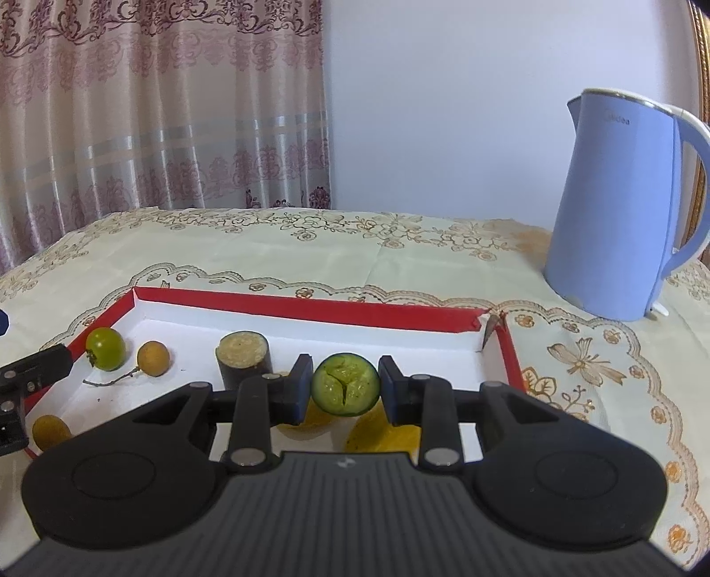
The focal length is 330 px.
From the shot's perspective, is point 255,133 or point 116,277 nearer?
point 116,277

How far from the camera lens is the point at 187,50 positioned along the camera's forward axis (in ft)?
2.306

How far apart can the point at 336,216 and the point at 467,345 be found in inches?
13.26

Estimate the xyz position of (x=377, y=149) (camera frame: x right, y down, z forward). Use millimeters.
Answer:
(120, -471, 1122)

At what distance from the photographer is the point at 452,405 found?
7.8cm

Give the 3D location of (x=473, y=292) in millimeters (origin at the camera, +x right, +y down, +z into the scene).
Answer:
(130, 11, 317)

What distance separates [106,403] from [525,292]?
1.295 ft

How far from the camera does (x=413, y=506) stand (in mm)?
44

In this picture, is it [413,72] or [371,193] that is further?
[371,193]

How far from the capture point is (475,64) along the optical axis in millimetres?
797

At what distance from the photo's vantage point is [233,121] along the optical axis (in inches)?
36.75

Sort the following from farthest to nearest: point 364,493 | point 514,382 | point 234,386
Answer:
point 234,386, point 514,382, point 364,493

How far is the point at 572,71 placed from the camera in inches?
25.15

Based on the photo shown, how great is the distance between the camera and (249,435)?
0.065 metres

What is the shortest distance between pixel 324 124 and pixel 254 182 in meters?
0.361

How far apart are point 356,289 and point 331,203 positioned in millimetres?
1065

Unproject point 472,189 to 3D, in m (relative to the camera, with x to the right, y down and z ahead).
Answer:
(0.415, -0.298, 0.991)

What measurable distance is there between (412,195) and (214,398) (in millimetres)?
1127

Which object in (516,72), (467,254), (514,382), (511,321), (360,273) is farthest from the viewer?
(516,72)

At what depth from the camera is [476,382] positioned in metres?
0.205

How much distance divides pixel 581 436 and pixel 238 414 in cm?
8.0

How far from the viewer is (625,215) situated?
228 mm

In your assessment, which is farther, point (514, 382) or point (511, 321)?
point (511, 321)
